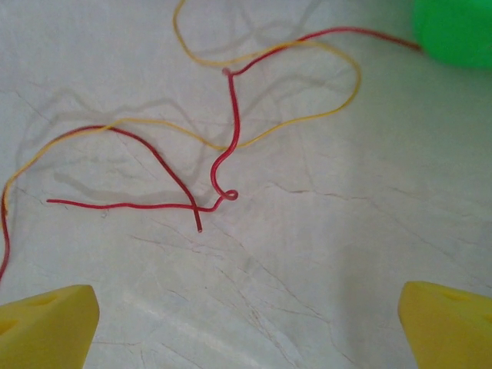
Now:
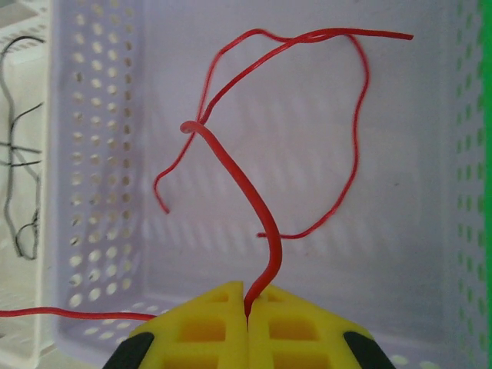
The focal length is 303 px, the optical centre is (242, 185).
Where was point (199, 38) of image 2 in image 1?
out of view
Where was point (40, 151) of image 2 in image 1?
out of view
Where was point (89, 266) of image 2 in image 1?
out of view
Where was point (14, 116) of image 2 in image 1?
out of view
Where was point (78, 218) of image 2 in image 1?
out of view
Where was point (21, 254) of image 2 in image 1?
out of view
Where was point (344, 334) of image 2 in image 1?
on the gripper
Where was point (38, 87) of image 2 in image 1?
out of view
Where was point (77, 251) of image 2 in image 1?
out of view
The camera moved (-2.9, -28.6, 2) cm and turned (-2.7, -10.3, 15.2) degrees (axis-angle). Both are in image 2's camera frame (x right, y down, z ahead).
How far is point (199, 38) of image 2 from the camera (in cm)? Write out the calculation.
Match in image 1: out of view, so can't triangulate
Estimated depth ≈ 25.1 cm
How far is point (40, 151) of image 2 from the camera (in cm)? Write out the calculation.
Match in image 1: out of view, so can't triangulate
Estimated depth ≈ 34.0 cm
